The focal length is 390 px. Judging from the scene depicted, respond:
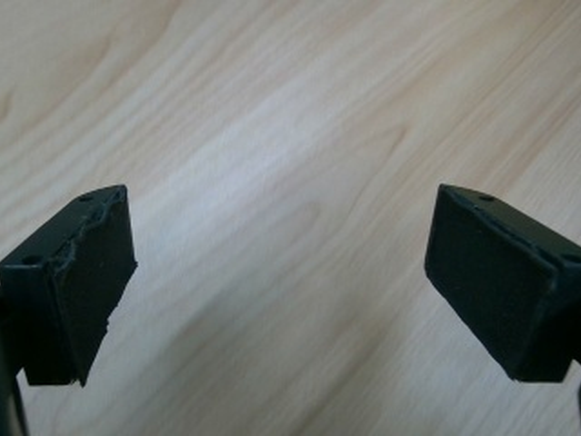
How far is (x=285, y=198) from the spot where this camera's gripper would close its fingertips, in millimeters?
29

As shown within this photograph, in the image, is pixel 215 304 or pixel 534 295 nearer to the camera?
pixel 534 295

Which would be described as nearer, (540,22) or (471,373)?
(471,373)

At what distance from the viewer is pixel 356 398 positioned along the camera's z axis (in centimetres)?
11.0

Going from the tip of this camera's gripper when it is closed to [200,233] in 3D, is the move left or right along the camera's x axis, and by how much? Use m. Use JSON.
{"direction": "left", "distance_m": 0.030}

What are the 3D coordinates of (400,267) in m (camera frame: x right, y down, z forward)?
(0.035, 0.016, 0.129)

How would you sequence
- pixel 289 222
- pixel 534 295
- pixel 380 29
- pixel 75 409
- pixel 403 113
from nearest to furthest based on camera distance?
pixel 534 295, pixel 75 409, pixel 289 222, pixel 403 113, pixel 380 29

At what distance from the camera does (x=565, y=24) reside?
0.603ft

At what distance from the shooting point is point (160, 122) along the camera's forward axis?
15.2 centimetres

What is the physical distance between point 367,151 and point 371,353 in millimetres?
72

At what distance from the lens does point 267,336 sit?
0.12m

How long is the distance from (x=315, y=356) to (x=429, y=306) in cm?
3.8

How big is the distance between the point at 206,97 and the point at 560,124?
5.36 inches

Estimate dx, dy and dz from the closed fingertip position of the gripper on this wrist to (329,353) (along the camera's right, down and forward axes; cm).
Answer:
(1.2, 3.3, 0.3)

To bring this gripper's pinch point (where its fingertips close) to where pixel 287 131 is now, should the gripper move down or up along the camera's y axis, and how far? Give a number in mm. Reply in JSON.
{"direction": "up", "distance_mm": 40}

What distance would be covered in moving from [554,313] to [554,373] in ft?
0.04

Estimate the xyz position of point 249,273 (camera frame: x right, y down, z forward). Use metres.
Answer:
(-0.013, 0.018, 0.127)

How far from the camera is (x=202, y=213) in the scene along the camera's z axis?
0.443ft

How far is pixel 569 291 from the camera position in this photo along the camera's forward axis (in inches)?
2.60

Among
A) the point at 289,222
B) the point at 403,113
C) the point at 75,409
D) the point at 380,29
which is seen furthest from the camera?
the point at 380,29

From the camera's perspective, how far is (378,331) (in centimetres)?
11.9

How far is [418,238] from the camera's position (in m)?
0.13

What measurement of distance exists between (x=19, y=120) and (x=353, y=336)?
0.500ft

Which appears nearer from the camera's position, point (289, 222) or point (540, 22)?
point (289, 222)

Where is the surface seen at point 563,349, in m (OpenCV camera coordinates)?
(0.046, 0.022, 0.071)

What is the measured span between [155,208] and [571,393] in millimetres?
133

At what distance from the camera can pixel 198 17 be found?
181 mm
